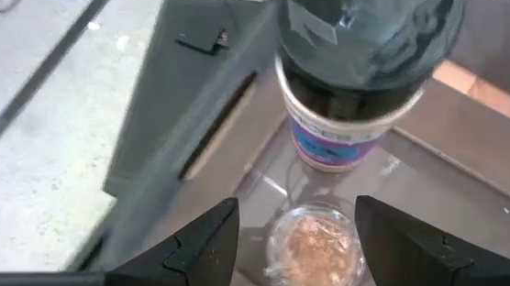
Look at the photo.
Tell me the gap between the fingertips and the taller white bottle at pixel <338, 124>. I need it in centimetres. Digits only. 3.8
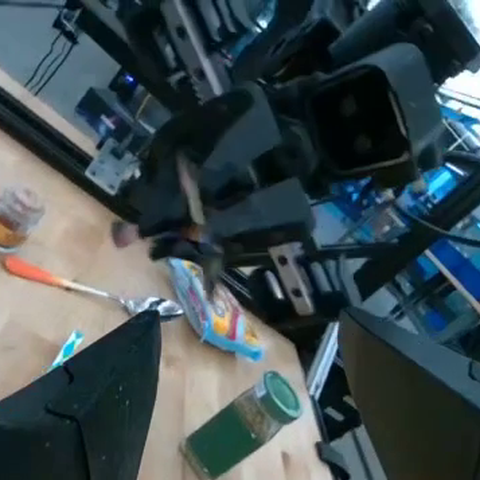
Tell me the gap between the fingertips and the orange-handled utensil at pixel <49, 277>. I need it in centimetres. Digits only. 35.1
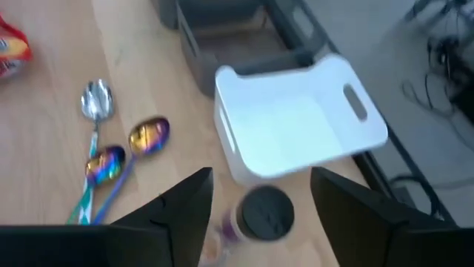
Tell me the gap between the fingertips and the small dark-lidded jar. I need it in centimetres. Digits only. 8.9
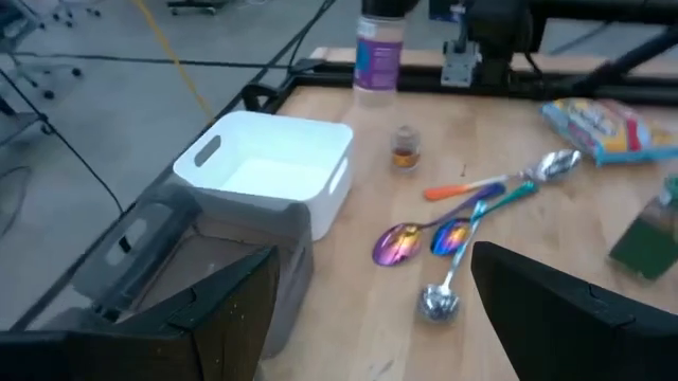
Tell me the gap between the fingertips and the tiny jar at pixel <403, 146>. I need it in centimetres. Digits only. 36.2
